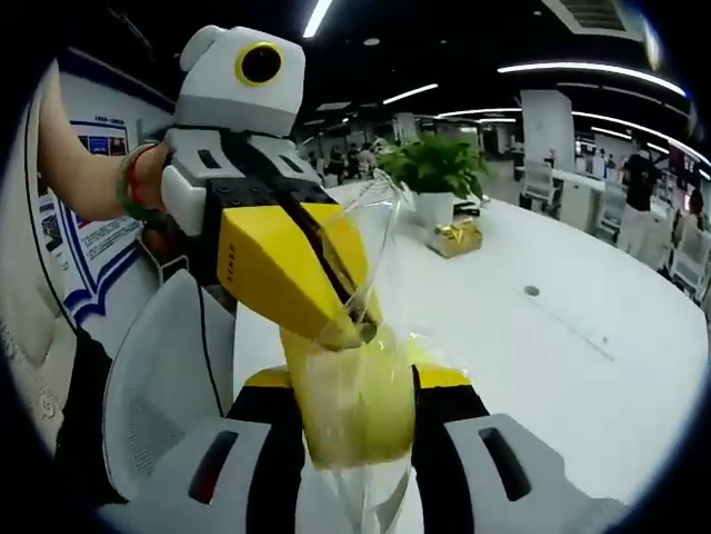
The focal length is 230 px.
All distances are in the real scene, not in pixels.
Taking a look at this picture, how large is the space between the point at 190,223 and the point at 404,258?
0.579 meters

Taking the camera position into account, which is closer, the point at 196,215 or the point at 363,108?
the point at 196,215

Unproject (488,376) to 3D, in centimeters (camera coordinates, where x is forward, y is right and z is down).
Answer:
(27.1, 18.8, 16.3)

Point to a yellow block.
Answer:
[347,406]

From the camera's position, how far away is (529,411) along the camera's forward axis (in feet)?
0.654

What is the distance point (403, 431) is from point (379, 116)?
20.389ft

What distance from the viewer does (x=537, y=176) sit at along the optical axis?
234.7cm

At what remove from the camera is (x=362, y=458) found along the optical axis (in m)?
0.063

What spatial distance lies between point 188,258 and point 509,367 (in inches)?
76.23

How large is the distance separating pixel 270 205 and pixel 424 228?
0.775 meters

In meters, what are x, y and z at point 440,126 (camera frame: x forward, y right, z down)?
(4.734, 2.016, -3.318)

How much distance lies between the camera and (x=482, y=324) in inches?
14.36

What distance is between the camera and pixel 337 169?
5399 mm

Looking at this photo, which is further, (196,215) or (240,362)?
(240,362)

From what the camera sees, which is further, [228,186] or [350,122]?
[350,122]

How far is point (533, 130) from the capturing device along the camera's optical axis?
11.140 feet

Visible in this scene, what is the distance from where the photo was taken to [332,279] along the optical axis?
64 mm

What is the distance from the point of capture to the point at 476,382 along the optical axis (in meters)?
0.268
